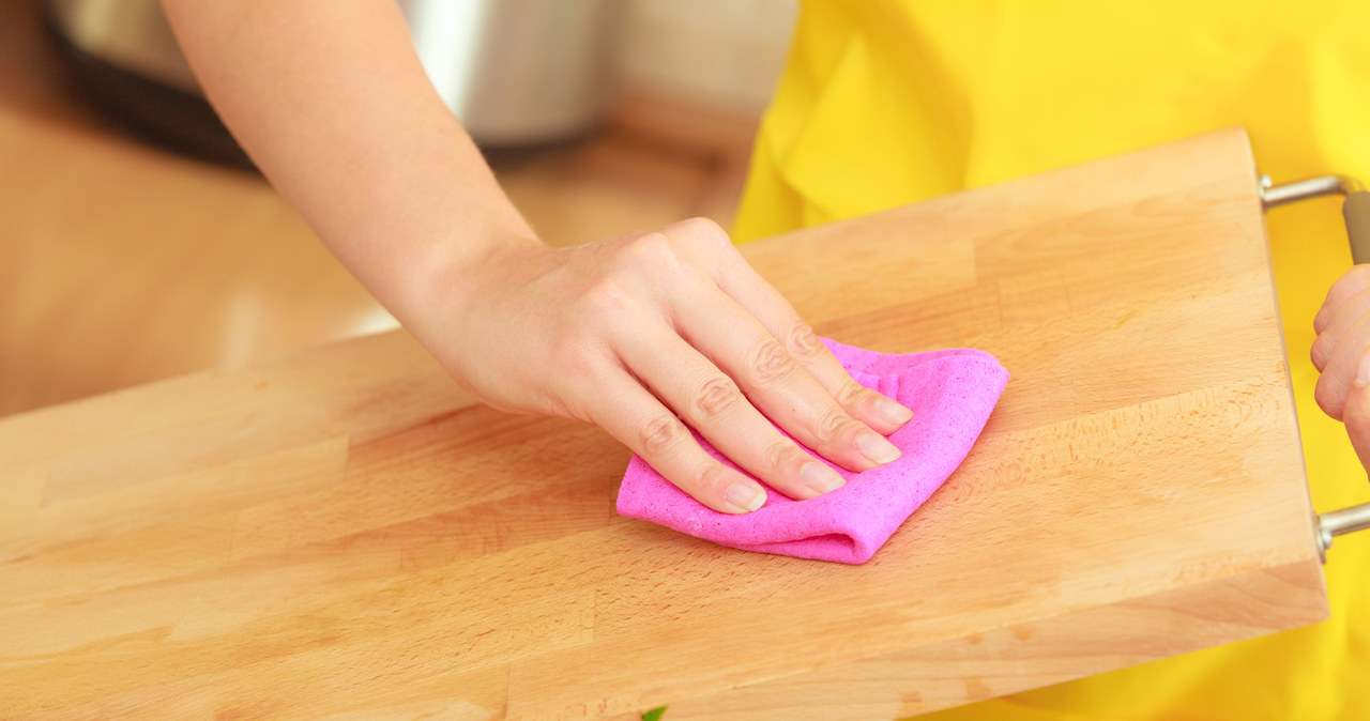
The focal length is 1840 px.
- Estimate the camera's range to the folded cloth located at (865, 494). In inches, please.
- 24.9 inches
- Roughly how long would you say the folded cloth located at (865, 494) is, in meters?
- 0.145 meters
